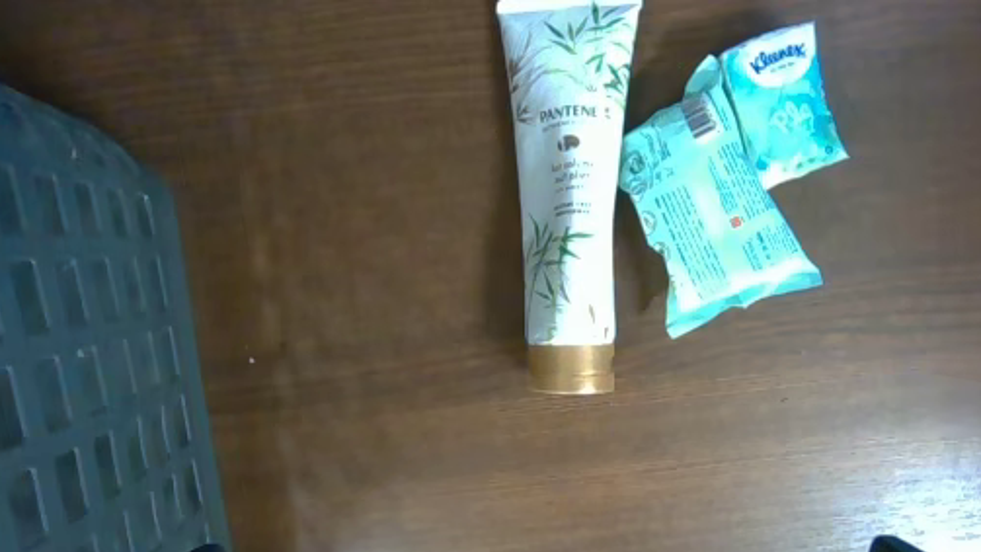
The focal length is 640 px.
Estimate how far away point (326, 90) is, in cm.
35.3
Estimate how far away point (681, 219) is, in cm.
32.9
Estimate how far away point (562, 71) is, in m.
0.323
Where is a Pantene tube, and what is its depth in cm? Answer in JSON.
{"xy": [566, 36], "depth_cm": 32.7}
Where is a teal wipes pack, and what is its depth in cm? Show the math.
Location: (718, 233)
Edges: (672, 108), (745, 305)
Apparent size = sqrt((745 - 672)**2 + (305 - 108)**2) = 210 px
Actual size ~ 11.0 cm
Distance from the camera = focal length * actual size / apparent size = 640 * 11.0 / 210 = 33.5 cm
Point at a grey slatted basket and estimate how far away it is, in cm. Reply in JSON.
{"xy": [73, 474], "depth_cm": 24.2}
